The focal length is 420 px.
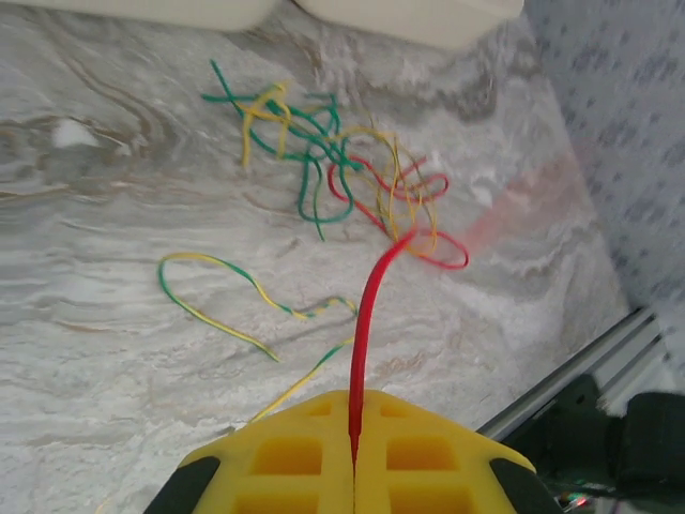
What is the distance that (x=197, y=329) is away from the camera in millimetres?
259

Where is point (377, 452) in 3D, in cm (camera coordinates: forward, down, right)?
(6.6, 3.1, 0.5)

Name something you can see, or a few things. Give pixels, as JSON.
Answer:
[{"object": "yellow-green cable", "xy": [201, 316]}]

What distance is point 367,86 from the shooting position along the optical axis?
0.383 meters

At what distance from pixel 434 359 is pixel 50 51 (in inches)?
13.54

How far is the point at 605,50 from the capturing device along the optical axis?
579mm

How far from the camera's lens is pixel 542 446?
1.276 feet

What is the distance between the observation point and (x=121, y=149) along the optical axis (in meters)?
0.257

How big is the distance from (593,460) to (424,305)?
19.2cm

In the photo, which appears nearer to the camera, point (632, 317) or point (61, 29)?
point (61, 29)

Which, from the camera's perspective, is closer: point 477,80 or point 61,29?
point 61,29

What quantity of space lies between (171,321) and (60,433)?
7.7cm

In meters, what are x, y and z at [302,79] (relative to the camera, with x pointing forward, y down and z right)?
(0.344, -0.146, -0.037)

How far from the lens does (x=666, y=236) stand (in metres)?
0.572

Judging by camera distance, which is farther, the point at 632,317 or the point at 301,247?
the point at 632,317

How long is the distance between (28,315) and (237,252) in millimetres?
118

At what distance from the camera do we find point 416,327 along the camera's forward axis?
1.167 feet

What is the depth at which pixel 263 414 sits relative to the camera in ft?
0.878
